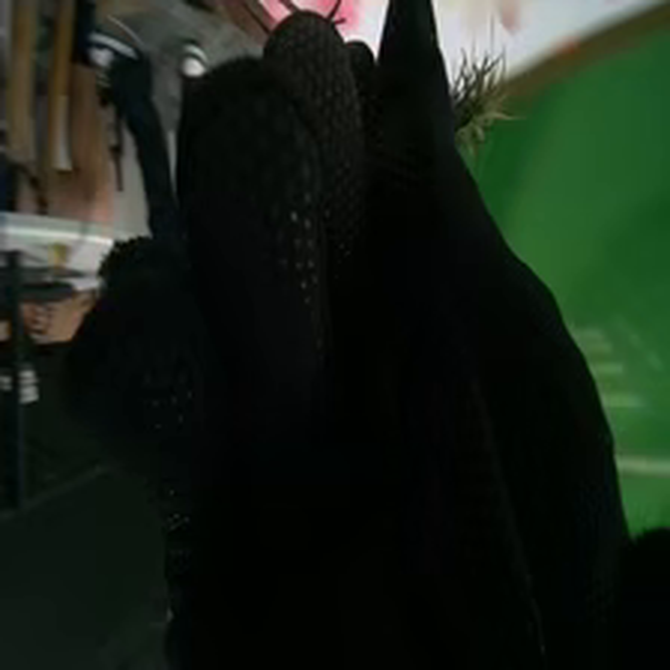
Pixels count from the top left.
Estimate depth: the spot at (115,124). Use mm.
1806

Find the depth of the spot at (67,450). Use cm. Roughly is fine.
62

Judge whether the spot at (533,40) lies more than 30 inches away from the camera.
no

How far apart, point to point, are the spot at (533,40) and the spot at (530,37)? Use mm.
4

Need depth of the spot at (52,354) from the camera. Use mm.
617

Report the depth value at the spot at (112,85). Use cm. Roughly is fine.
151

